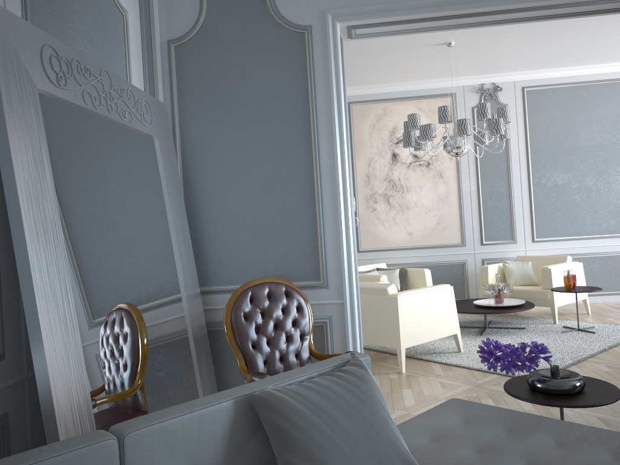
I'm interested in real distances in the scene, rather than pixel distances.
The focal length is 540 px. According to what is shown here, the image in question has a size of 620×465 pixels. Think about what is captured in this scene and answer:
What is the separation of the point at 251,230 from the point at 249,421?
1.73m

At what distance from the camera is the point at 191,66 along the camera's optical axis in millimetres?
3017

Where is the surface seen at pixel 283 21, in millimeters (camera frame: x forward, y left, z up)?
(2947, 148, 1107)

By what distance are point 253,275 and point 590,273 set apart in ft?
15.9

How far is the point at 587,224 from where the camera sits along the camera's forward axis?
626cm

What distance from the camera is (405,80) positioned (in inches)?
249

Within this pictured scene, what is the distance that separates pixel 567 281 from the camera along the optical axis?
188 inches

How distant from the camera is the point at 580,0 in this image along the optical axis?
284cm

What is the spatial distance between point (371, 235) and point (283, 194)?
145 inches

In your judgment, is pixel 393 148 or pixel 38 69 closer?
pixel 38 69

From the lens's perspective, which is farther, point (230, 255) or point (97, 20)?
point (230, 255)

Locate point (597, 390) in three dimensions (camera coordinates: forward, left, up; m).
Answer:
(2.02, -1.08, -0.63)

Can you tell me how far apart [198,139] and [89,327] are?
57.9 inches

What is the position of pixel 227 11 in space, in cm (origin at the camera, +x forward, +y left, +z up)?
(299, 46, 118)

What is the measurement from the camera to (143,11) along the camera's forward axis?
278 cm

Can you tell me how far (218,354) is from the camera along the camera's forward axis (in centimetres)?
299

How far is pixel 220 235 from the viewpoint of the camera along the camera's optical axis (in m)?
3.00

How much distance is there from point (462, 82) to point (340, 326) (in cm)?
445

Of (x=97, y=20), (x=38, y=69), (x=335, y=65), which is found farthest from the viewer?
(x=335, y=65)

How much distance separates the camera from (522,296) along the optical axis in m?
5.38

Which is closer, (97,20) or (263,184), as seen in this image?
(97,20)

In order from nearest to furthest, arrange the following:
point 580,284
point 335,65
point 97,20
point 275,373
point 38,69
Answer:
1. point 38,69
2. point 97,20
3. point 275,373
4. point 335,65
5. point 580,284

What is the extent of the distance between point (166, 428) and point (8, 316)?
0.77 metres
